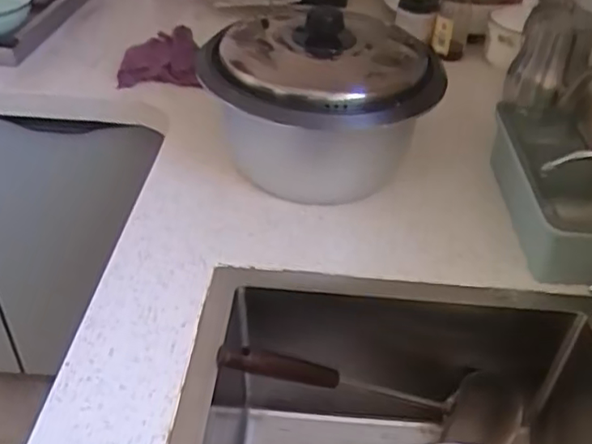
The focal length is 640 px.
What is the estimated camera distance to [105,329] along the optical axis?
0.573 metres

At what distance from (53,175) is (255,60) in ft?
1.556

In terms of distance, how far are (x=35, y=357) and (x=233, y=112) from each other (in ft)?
2.813

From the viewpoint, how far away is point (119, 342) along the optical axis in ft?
1.852

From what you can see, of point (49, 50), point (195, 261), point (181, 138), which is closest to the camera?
point (195, 261)

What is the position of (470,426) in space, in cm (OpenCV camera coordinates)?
(18.8, 22.1, 68.5)

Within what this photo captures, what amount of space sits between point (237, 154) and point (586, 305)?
15.80 inches

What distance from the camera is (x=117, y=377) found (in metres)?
0.535

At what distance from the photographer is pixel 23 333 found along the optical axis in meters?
1.254

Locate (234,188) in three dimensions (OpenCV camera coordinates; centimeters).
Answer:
(-7.1, -3.9, 74.3)

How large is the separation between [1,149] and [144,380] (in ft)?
2.053

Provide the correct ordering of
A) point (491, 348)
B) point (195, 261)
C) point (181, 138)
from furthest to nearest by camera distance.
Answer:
point (181, 138) → point (491, 348) → point (195, 261)

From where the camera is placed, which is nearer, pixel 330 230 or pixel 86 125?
pixel 330 230

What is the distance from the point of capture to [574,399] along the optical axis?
0.664 m

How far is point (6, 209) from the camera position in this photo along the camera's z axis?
1088 millimetres

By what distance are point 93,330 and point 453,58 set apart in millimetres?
734

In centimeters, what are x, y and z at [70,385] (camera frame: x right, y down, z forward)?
(-18.0, 13.1, 52.3)

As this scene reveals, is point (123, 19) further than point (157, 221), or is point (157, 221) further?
point (123, 19)

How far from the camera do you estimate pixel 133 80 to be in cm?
90.9

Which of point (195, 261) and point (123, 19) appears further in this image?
point (123, 19)

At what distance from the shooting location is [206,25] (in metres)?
1.145

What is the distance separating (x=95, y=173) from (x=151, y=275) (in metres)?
0.441

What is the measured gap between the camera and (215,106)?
2.766ft
